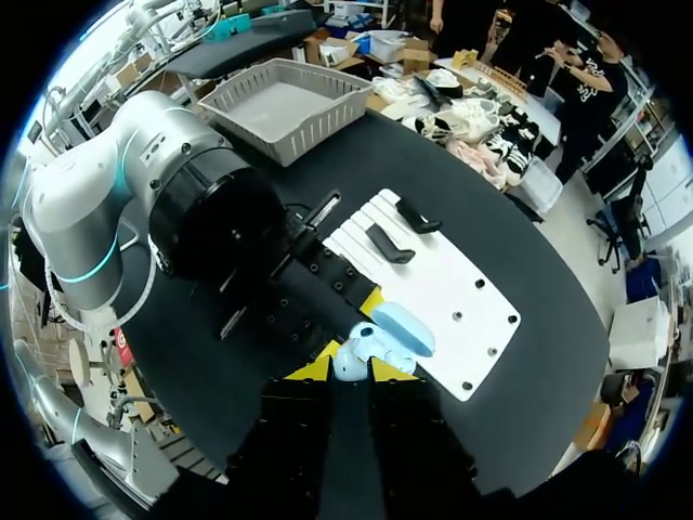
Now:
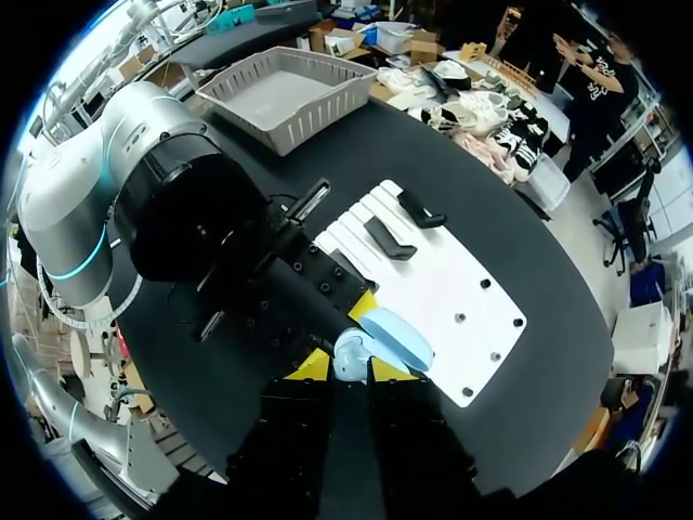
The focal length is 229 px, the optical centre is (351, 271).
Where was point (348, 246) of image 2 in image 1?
[350, 251]
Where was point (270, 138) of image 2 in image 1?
[273, 149]
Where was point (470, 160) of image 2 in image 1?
[463, 168]
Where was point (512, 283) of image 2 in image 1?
[506, 282]
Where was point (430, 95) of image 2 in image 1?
[423, 104]
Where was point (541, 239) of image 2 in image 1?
[534, 241]
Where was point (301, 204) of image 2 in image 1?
[315, 212]
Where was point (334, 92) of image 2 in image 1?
[334, 106]
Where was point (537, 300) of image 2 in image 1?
[531, 298]
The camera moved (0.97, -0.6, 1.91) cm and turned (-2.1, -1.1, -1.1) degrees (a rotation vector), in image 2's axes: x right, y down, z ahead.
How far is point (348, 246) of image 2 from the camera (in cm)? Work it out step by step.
Same point in image 1: (350, 251)
Lens distortion: small
Without the rotation = (350, 251) rotated by (2.1, 1.1, 1.1) degrees = (355, 243)
Disparity in x = 355 - 348 = 7 px, too small to triangulate
Depth by eye ~ 28.4 cm
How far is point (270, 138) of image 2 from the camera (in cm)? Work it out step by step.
Same point in image 1: (273, 149)
Lens distortion: too large to triangulate
Depth by eye ~ 27.5 cm
